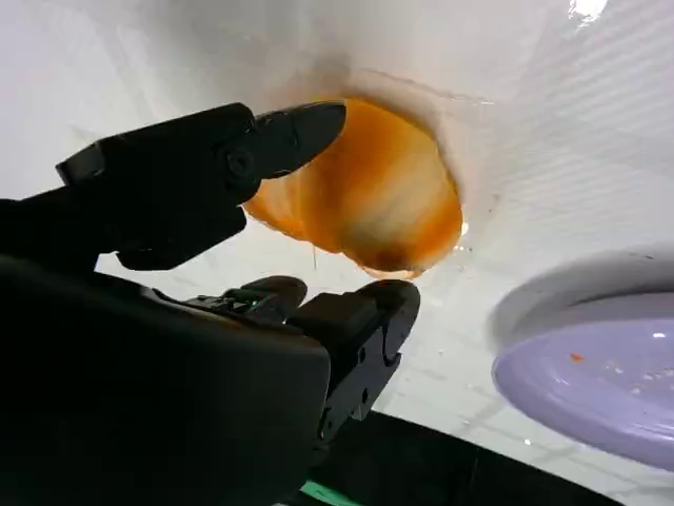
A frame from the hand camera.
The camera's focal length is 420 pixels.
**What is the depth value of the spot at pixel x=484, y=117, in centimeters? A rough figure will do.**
15

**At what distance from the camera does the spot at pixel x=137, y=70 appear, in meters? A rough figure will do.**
0.19

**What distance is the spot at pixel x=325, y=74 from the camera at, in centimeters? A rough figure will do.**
16

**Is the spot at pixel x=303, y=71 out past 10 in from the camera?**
no

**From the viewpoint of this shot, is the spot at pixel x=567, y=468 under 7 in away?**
no

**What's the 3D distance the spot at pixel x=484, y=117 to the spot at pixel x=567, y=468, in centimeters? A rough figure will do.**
43

